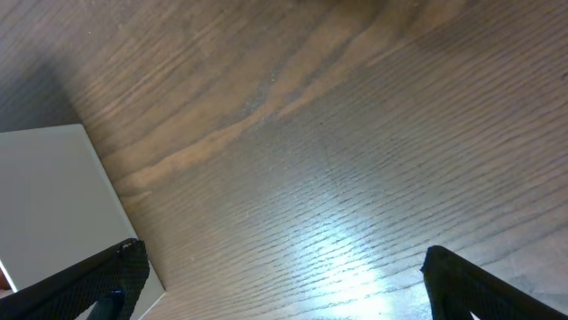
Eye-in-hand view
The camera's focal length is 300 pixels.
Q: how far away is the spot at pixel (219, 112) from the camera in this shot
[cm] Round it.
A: The camera is 24 cm from the spot at pixel (219, 112).
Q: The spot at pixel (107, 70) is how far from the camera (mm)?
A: About 256 mm.
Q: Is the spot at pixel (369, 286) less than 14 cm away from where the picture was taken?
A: No.
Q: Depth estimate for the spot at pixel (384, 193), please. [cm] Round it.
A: Roughly 22 cm from the viewpoint.
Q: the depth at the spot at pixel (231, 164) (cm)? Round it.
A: 25 cm from the camera.
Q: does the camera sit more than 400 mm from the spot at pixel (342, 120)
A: No.
